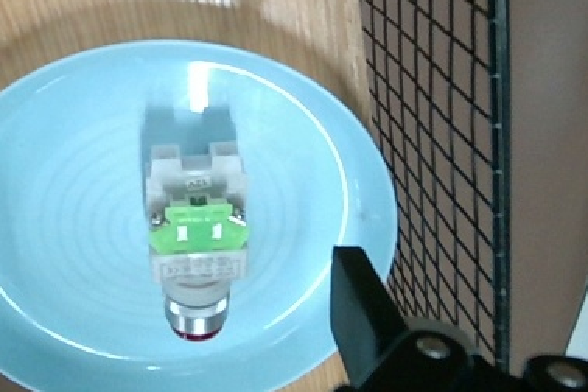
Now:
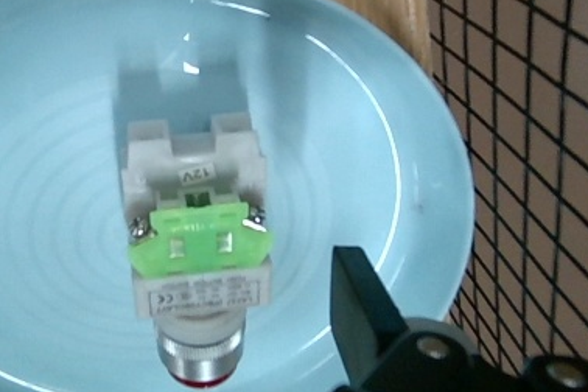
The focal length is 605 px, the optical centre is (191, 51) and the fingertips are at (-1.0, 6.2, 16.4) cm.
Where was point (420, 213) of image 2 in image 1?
[362, 220]
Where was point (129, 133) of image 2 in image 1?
[152, 152]
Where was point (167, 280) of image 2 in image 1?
[174, 257]
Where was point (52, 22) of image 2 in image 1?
[102, 75]
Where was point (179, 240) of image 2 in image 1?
[184, 228]
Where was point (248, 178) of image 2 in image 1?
[233, 187]
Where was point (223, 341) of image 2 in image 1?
[212, 305]
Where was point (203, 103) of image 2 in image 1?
[204, 134]
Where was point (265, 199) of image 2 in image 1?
[245, 203]
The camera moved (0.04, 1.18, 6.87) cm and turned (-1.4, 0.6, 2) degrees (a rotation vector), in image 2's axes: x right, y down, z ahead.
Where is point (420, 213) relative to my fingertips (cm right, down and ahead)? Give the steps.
Same point in image 1: (362, 220)
Lens distortion: small
Corrected for the turn = (362, 220) rotated by (1.4, -0.6, -2) degrees = (360, 198)
Disparity in x = 360 - 420 = -60 px
Pixels from centre = 360 - 191 = 169 px
Depth = (focal length * move right - pixels from centre * move ahead) / disparity = (605 * 0.04 - 169 * 6.87) / (-60) = (24.2 - 1161.03) / (-60) = -1136.83 / (-60) = 18.9 cm
Right of the camera = (x - centre x) * depth / focal length = (420 - 191) * 18.9 / 605 = 7.2 cm
Down from the camera = (y - centre y) * depth / focal length = (213 - 51) * 18.9 / 605 = 5.1 cm
Offset = (right, down, depth) - fingertips = (7.2, 5.1, 18.9) - (-1.0, 6.2, 16.4) = (8.2, -1.1, 2.5) cm
If I closed now, would that point be between the fingertips? no
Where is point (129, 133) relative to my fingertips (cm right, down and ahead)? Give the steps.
Same point in image 1: (152, 152)
Lens distortion: small
Corrected for the turn = (152, 152) rotated by (1.4, -0.6, -2) degrees = (149, 138)
Disparity in x = 149 - 129 = 20 px
Pixels from centre = 149 - 191 = -42 px
Depth = (focal length * move right - pixels from centre * move ahead) / disparity = (605 * 0.04 - (-42) * 6.87) / 20 = (24.2 - (-288.54)) / 20 = 312.74 / 20 = 15.6 cm
Right of the camera = (x - centre x) * depth / focal length = (129 - 191) * 15.6 / 605 = -1.6 cm
Down from the camera = (y - centre y) * depth / focal length = (133 - 51) * 15.6 / 605 = 2.1 cm
Offset = (right, down, depth) - fingertips = (-1.6, 2.1, 15.6) - (-1.0, 6.2, 16.4) = (-0.6, -4.1, -0.8) cm
If I closed now, would that point be between the fingertips? no
